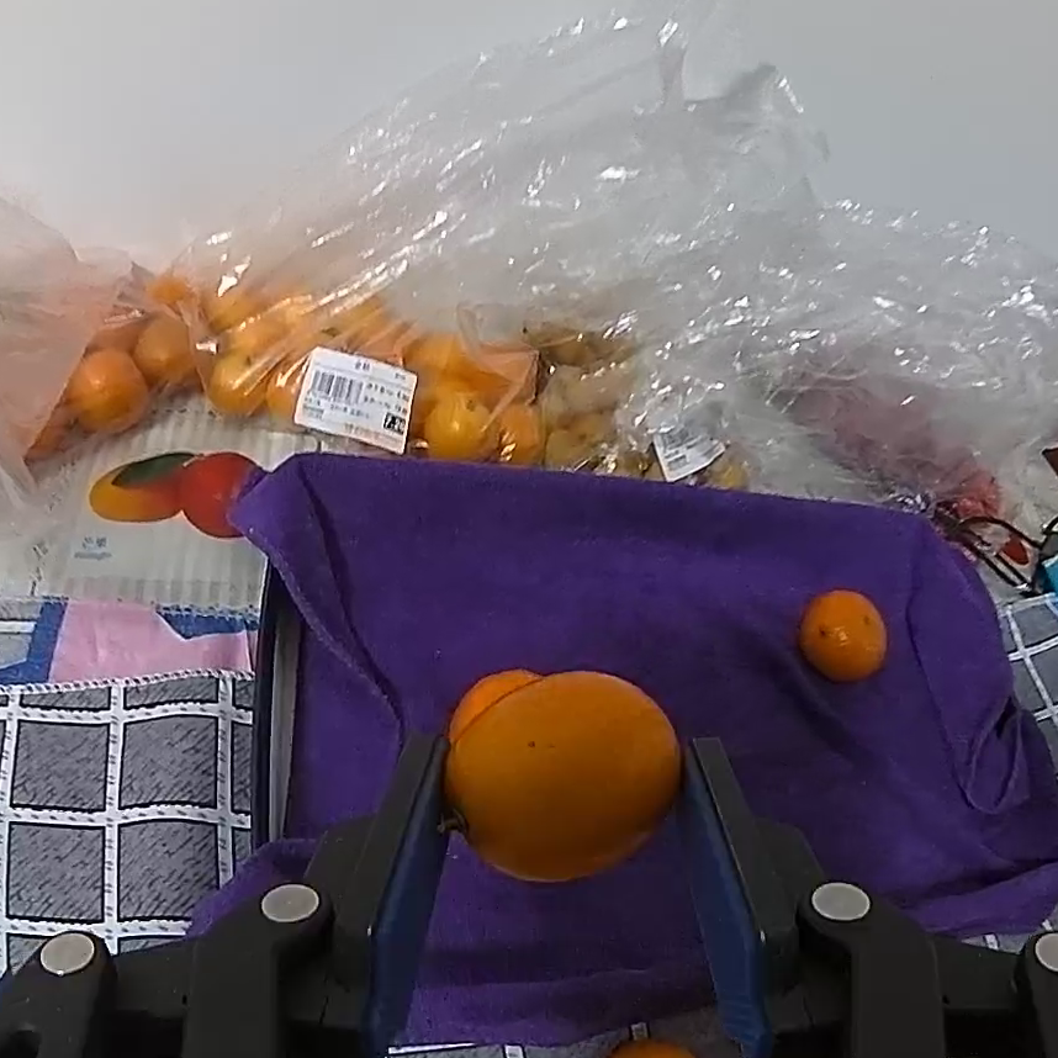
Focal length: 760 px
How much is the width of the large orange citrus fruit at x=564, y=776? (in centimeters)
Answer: Close to 3 centimeters.
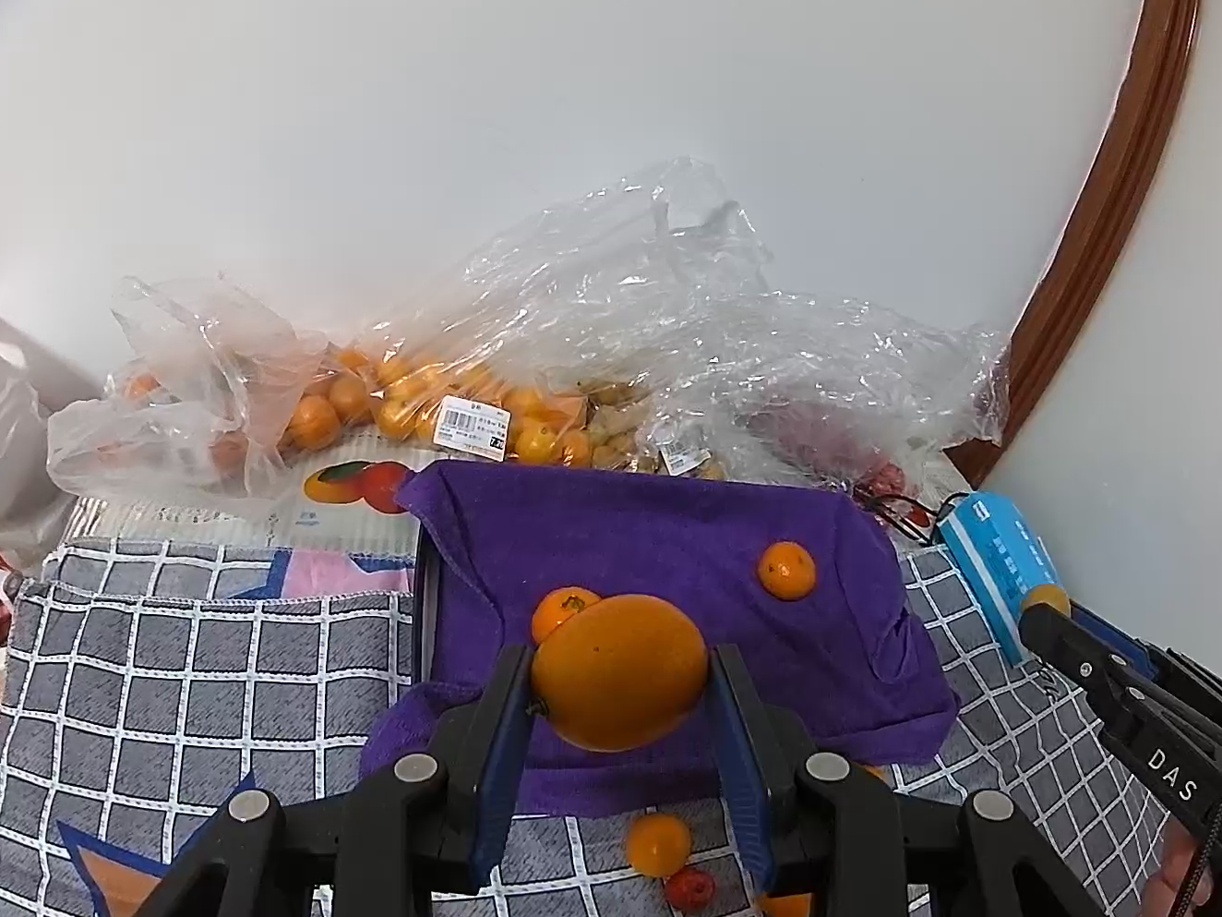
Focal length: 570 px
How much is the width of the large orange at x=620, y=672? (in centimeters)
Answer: Close to 3 centimeters.
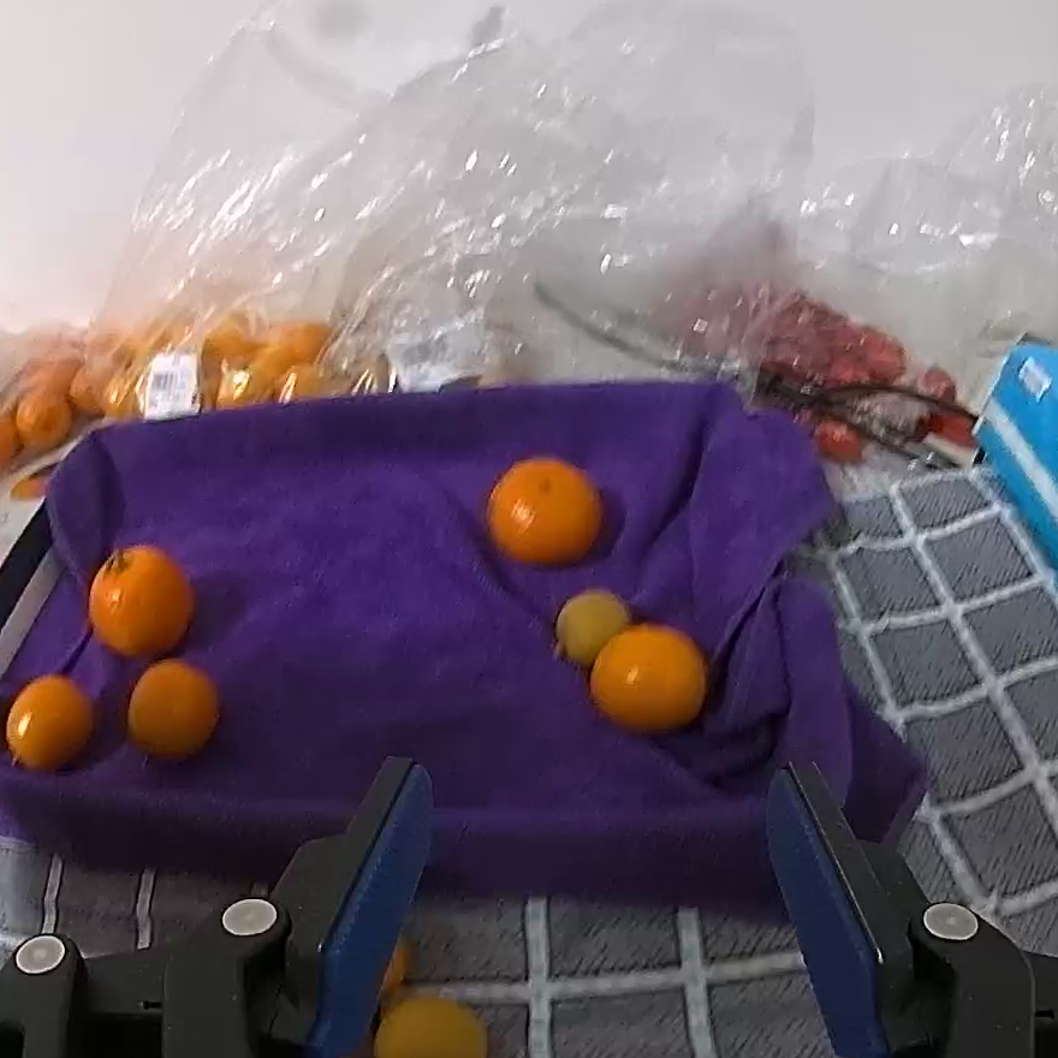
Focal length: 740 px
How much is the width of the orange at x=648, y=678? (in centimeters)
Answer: Close to 3 centimeters.
